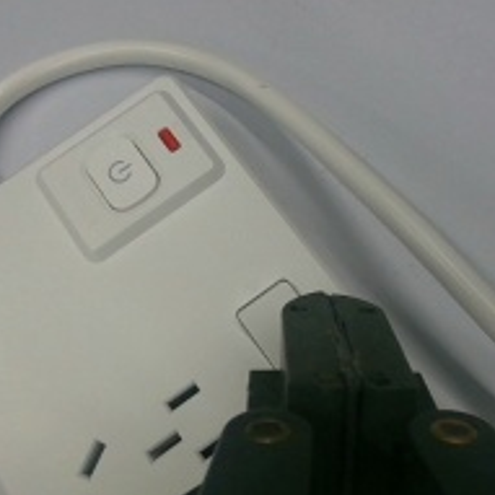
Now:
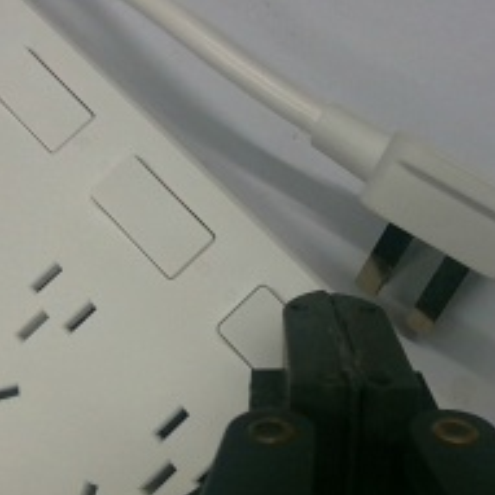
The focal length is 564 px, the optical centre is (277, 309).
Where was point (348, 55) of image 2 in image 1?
out of view
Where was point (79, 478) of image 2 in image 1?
out of view
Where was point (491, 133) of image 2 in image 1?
out of view
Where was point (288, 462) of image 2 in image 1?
on the gripper
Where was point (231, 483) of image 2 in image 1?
on the gripper
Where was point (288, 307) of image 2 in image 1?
on the gripper
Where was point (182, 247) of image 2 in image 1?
out of view
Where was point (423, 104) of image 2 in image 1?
out of view
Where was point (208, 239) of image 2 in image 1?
out of view
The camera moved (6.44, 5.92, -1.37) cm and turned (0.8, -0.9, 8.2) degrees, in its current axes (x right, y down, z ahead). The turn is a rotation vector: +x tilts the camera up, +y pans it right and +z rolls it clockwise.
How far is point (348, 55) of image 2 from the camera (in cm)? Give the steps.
Match in image 1: out of view, so can't triangulate
Estimated depth ~ 15.3 cm
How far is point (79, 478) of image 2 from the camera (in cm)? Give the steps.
Match in image 1: out of view, so can't triangulate
Estimated depth ~ 11.2 cm
